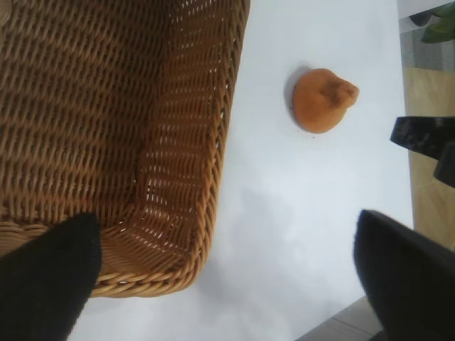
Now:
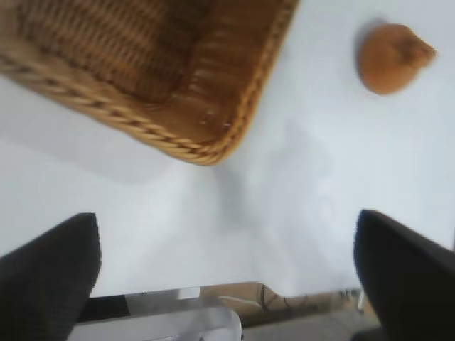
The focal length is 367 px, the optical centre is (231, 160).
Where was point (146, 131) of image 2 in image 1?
[116, 285]
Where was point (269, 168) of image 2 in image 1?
[237, 236]
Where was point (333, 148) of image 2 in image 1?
[290, 195]
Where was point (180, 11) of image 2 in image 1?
[118, 129]
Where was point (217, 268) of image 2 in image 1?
out of view
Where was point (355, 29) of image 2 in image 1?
[283, 83]
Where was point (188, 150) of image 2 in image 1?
[161, 284]
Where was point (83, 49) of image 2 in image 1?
[31, 201]
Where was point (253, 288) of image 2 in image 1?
out of view
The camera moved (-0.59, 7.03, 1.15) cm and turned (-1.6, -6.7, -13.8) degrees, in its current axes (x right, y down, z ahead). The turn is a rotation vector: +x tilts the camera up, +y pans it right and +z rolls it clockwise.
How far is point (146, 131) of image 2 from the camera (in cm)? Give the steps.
In image 1: (116, 285)
Lens distortion: small
With the camera's turn undone = (116, 285) rotated by (1.6, 6.7, 13.8) degrees = (138, 245)
Parallax in y = 245 − 131 = 114 px
Pixels from centre = 245 − 160 = 85 px
Depth = (focal length × move down − pixels from centre × move ahead) / parallax = (367 × 7.03 − 85 × 1.15) / 114 = (2580.01 − 97.75) / 114 = 2482.26 / 114 = 21.8 cm
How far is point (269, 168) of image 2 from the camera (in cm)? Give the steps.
In image 1: (237, 236)
Lens distortion: small
With the camera's turn undone = (237, 236) rotated by (1.6, 6.7, 13.8) degrees = (262, 230)
Parallax in y = 230 − 168 = 62 px
Pixels from centre = 230 − 160 = 70 px
Depth = (focal length × move down − pixels from centre × move ahead) / parallax = (367 × 7.03 − 70 × 1.15) / 62 = (2580.01 − 80.5) / 62 = 2499.51 / 62 = 40.3 cm
